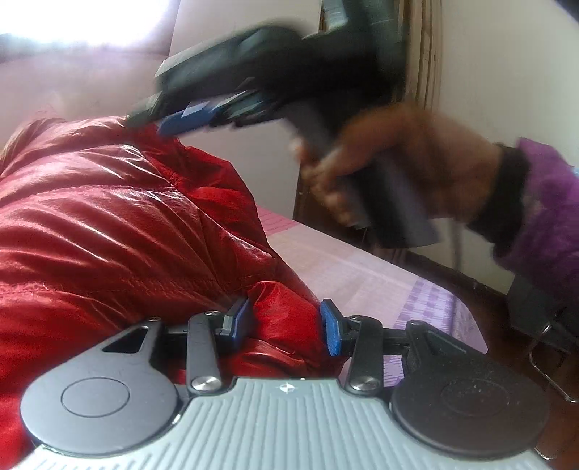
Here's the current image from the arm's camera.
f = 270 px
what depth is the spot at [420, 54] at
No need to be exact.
approximately 38 inches

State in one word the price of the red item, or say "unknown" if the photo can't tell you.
Unknown

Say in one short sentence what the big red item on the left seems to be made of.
It seems to be made of a shiny, wrinkled synthetic fabric.

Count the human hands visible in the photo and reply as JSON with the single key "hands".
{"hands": 1}

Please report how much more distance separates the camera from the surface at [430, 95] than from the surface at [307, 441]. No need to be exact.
approximately 42 inches

